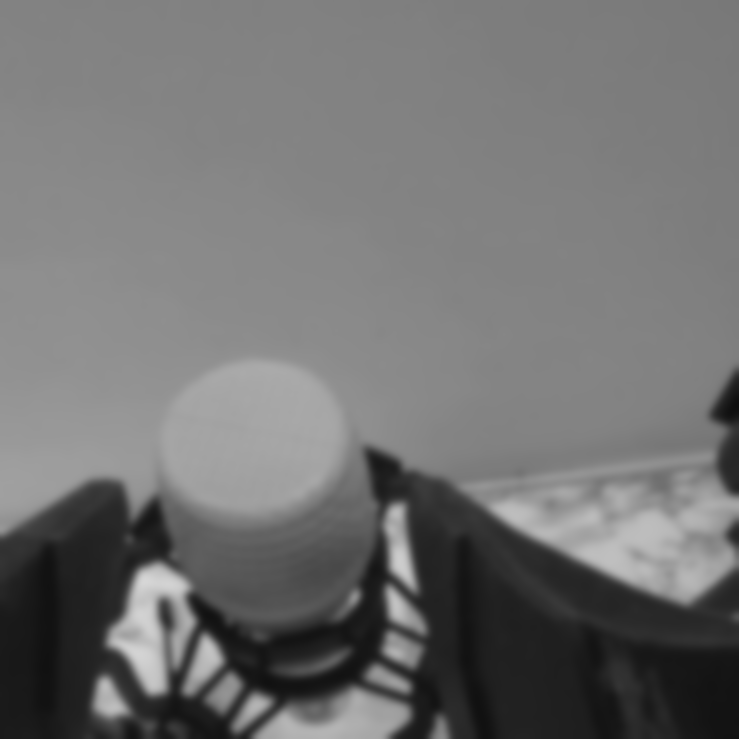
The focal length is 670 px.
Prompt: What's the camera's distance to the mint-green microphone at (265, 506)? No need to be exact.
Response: roughly 11 cm

